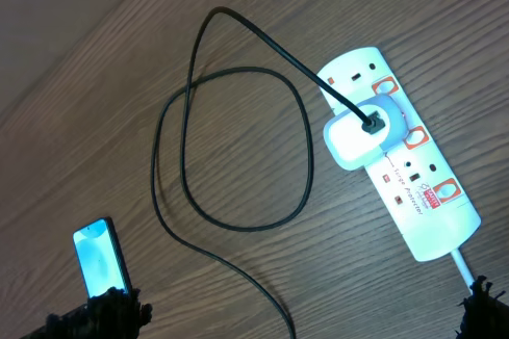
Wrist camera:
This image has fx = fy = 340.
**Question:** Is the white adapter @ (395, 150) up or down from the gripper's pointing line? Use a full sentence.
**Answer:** To aim directly at the white adapter @ (395, 150), the end effector must shift, in its own frame, down.

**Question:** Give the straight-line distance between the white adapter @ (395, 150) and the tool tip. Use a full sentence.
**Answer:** From the fingertips, the distance to the white adapter @ (395, 150) comes to 23.7 centimetres.

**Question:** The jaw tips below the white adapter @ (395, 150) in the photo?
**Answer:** Yes.

